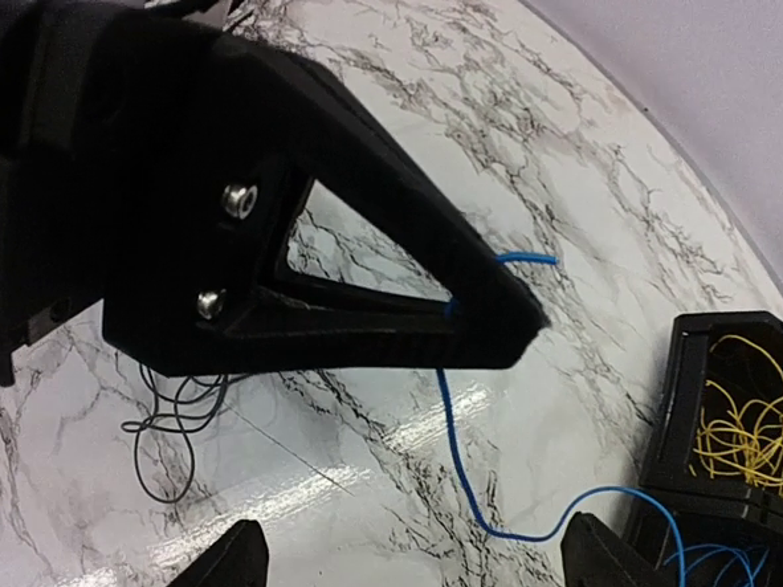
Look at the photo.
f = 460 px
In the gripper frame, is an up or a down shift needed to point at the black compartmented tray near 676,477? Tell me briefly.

It's down.

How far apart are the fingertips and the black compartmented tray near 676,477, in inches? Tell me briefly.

Something like 7.6 inches.

